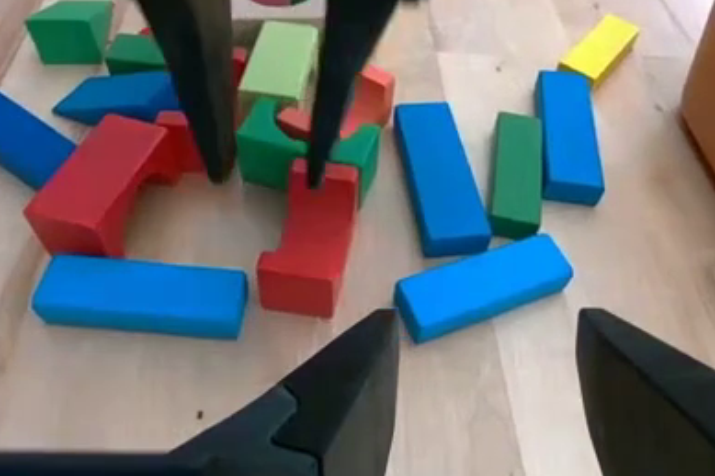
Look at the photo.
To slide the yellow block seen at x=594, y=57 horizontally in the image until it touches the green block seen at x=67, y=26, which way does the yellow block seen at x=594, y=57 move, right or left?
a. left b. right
a.
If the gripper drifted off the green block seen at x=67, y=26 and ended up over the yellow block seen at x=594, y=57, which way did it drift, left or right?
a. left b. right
b.
